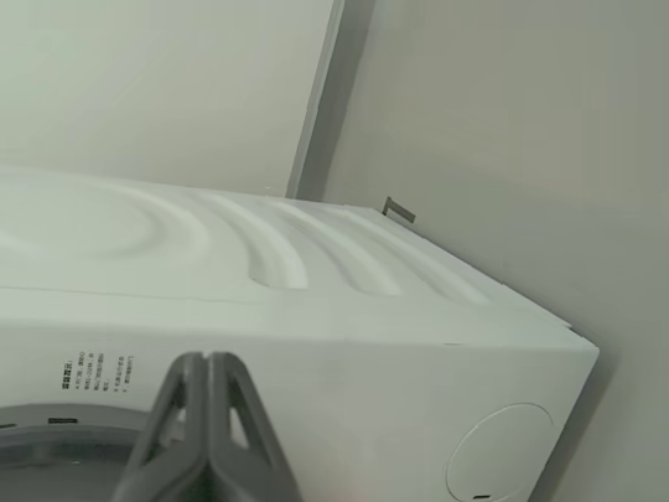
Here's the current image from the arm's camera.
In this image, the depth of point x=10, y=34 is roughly 662 mm.
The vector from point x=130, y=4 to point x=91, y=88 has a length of 109 mm.
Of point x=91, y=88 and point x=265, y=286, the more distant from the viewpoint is point x=91, y=88.
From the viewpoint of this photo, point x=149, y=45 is 743 mm away.
